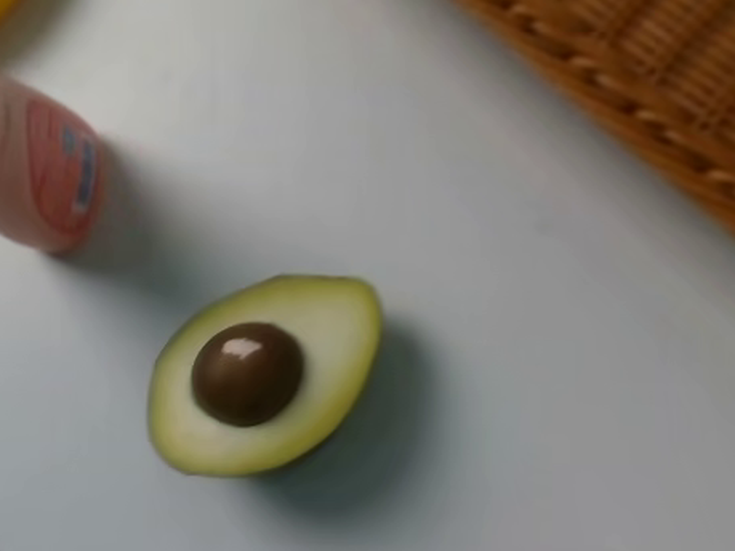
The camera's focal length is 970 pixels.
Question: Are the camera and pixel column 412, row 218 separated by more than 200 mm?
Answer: yes

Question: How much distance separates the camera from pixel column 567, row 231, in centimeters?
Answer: 35.2 cm, roughly.

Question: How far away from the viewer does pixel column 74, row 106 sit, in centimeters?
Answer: 37.4 cm from the camera.

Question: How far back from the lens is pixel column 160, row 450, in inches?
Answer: It's roughly 12.9 in from the lens.

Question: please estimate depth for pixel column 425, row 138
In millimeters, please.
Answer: Pixel column 425, row 138 sits about 360 mm away.

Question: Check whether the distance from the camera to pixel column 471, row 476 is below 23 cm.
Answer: no

